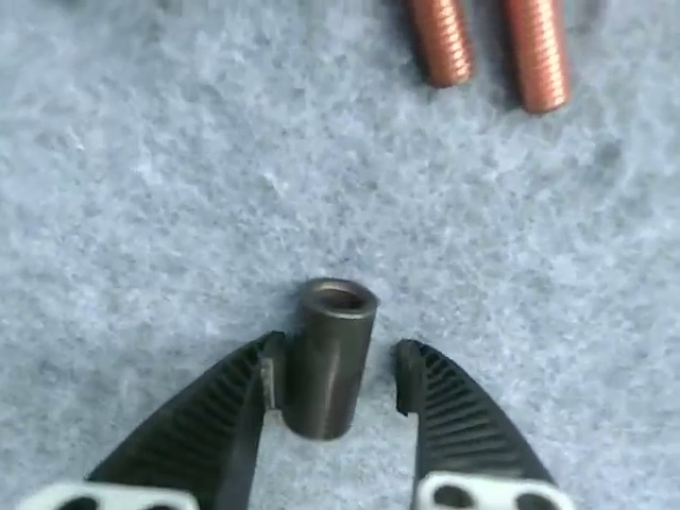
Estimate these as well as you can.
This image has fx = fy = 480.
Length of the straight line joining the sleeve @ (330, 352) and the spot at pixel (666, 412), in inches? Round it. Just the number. 4
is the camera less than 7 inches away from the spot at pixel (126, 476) yep
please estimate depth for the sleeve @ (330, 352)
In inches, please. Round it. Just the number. 4
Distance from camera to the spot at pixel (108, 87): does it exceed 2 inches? yep
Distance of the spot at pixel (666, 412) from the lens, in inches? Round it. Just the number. 5
